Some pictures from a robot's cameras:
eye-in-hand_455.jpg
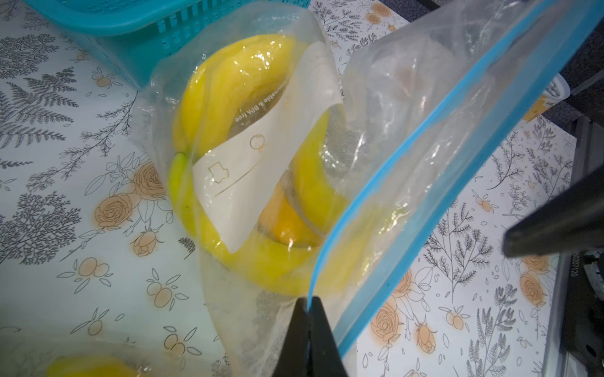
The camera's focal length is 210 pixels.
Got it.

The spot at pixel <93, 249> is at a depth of 167 millimetres.
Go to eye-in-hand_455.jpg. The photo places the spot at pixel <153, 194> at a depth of 192 millimetres.
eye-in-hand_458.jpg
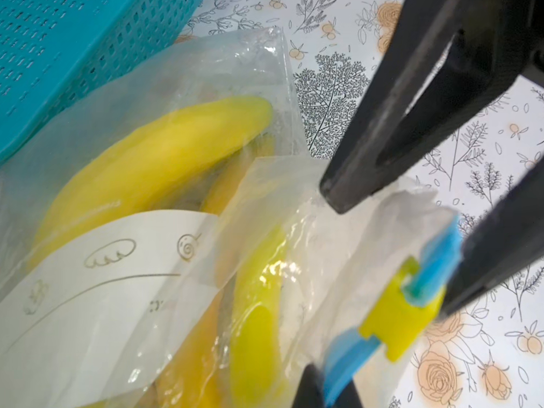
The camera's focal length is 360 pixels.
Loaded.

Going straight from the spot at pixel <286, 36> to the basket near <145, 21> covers 134 millimetres.
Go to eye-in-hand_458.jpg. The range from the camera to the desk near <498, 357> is 237 millimetres.
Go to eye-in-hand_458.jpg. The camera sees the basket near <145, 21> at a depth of 282 millimetres.
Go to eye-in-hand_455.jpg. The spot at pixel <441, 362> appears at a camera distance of 182 millimetres.
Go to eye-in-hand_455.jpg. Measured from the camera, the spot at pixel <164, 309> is 160 millimetres away.
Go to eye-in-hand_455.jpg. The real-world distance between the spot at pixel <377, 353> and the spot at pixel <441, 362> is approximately 59 millimetres.
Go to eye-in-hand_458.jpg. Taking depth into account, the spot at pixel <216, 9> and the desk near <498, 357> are 379 millimetres apart.
